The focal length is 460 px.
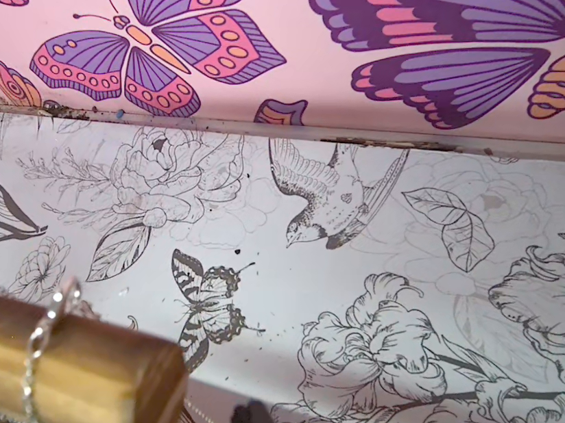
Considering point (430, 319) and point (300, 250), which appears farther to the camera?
point (300, 250)

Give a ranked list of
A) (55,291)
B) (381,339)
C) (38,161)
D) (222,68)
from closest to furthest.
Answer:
(381,339)
(55,291)
(222,68)
(38,161)

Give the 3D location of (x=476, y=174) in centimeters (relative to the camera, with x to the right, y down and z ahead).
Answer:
(13.1, -2.7, 36.8)

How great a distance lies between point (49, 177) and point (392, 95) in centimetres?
33.5

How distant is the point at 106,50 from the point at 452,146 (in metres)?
0.320

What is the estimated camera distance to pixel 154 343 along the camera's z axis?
2.79 inches

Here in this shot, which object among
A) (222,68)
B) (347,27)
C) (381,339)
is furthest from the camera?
(222,68)

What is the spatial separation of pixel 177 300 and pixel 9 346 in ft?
0.945

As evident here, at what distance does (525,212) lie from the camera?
34.7 centimetres

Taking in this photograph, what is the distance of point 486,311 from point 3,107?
57.1 cm

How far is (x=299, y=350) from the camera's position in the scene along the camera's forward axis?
12.65 inches

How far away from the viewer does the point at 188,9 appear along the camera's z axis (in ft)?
1.203

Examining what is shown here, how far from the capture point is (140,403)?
65mm

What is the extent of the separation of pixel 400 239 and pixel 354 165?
0.223 feet

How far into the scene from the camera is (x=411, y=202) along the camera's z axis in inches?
14.31

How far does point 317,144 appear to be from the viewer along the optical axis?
0.405m

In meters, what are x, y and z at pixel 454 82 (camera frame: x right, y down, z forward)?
(0.120, -0.090, 0.370)

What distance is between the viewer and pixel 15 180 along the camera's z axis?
45.1cm

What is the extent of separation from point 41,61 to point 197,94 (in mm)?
194

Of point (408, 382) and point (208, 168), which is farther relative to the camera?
point (208, 168)

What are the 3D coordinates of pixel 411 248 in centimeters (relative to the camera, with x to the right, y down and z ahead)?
(8.2, 2.1, 34.6)

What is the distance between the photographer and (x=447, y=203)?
0.360 m

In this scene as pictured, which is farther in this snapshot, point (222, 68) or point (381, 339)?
point (222, 68)
